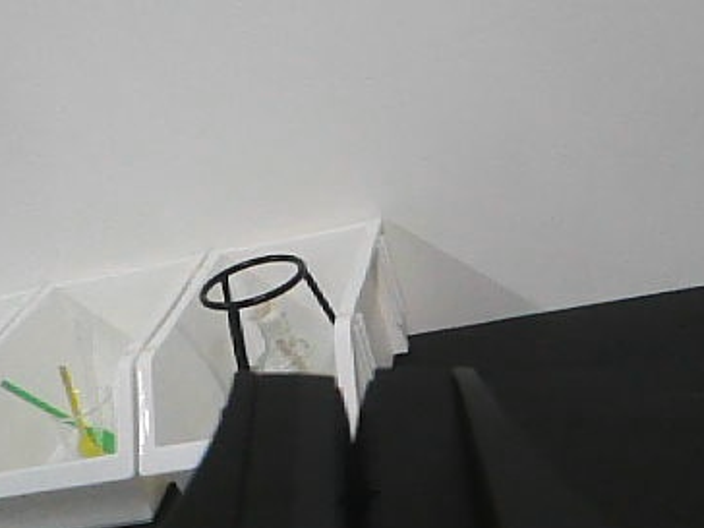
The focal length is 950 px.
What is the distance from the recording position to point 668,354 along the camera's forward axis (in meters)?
0.712

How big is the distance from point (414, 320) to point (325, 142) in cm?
17.8

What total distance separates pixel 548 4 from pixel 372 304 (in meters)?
0.266

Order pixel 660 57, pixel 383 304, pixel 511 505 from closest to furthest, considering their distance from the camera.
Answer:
pixel 511 505 < pixel 660 57 < pixel 383 304

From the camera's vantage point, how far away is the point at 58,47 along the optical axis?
0.781m

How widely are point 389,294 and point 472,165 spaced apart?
128mm

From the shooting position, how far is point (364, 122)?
77.4 cm

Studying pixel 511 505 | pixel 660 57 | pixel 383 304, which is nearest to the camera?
pixel 511 505

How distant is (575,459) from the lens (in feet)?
2.077

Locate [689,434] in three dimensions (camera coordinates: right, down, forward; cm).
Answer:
(21.7, 10.9, 62.5)

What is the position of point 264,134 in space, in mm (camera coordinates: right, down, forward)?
(-73, -108, 789)

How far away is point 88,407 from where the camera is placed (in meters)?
0.824

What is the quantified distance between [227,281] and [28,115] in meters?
0.242

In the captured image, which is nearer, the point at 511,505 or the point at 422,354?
the point at 511,505

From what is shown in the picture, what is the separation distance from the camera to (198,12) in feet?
2.471

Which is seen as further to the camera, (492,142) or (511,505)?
(492,142)

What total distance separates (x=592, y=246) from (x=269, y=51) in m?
0.310

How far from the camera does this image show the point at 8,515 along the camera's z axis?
0.710 meters

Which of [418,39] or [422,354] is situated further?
[422,354]

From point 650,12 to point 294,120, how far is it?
11.43 inches

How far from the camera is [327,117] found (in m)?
0.775

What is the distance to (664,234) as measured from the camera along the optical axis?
779mm

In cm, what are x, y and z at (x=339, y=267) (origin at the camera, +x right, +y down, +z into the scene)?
(-1.0, 0.4, 80.2)
